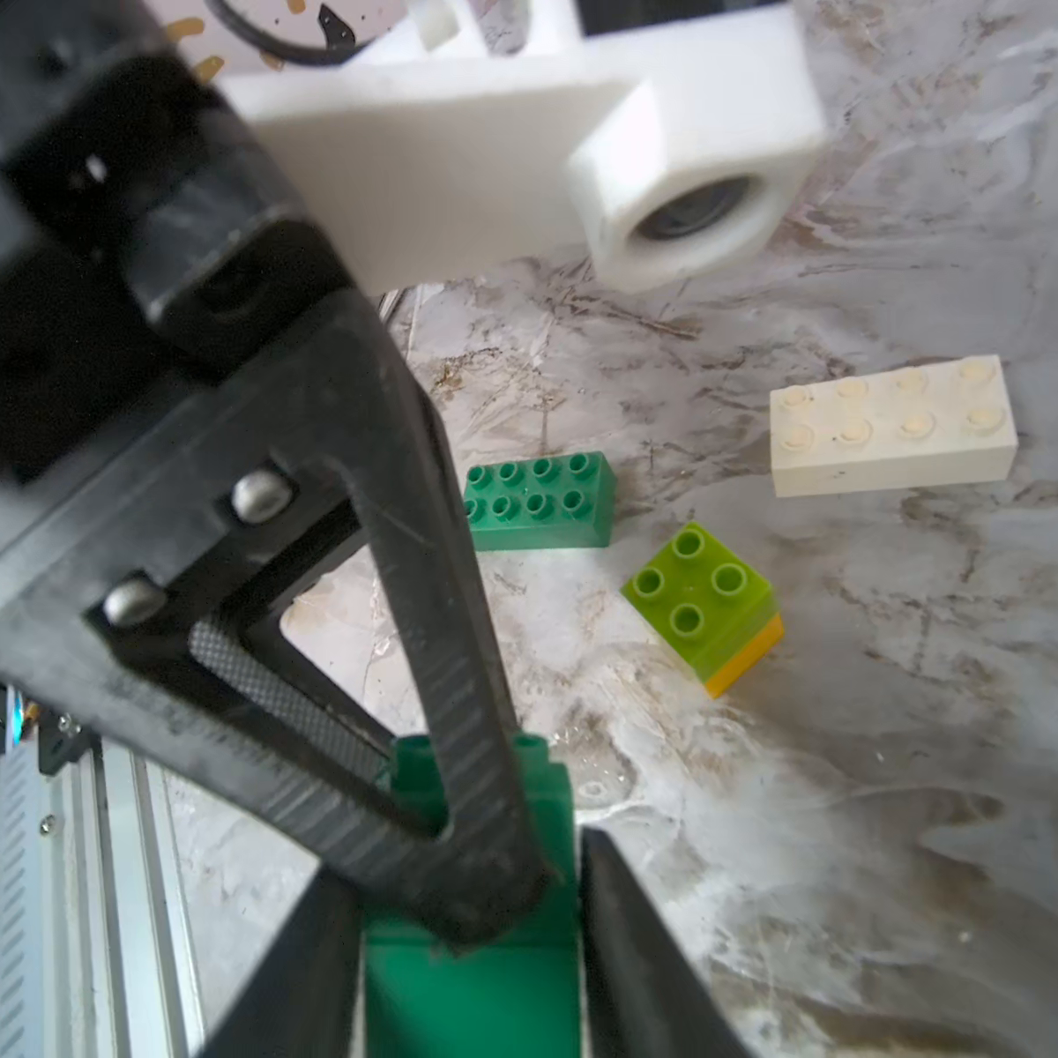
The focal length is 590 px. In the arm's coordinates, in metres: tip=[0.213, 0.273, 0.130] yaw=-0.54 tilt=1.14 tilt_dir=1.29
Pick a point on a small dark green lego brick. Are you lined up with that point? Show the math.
Small dark green lego brick: pixel (540, 501)
Going straight down, the gripper lands at: (476, 864)
Gap right in the picture ~ -0.018 m, ignoring height (the point only appears right of the landing spot because of the viewpoint)
Gap up in the picture ~ 0.134 m
Picture right, in the arm's axes = (cos(yaw), sin(yaw)) = (cos(-0.54), sin(-0.54)) = (0.858, -0.514)
Picture up, in the arm's axes = (-sin(yaw), cos(yaw)) = (0.514, 0.858)
Move = gap right * picture right + gap up * picture up = -0.018 * (0.858, -0.514) + 0.134 * (0.514, 0.858) = (0.053, 0.124) m
Goal = tip + move = (0.213, 0.273) + (0.053, 0.124) = (0.266, 0.397) m
Length of the move = sqrt(0.053**2 + 0.124**2) = 0.135 m
Lined up (within 0.02 m)? 0.135 >= 0.02, so no
